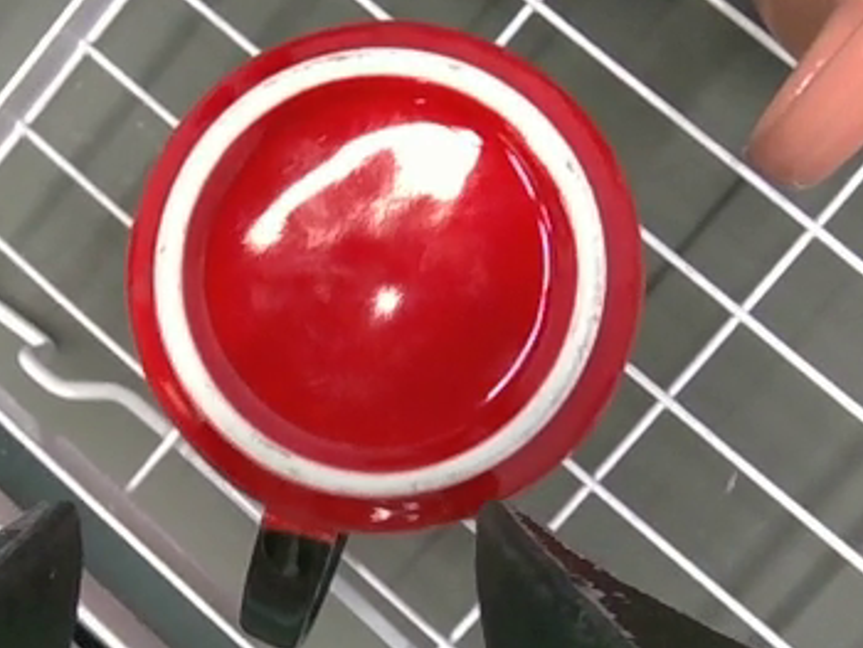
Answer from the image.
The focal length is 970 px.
- Checking alignment with the red mug at column 385, row 257: does the arm go left or right?
= right
- Would moving the gripper 5 cm in its pointing direction leave it still before the red mug at column 385, row 257?
= no
- What is the distance that the fingertips are from the black handle at column 292, row 567 (cm)? Roughly is fine. Digits only.
= 3
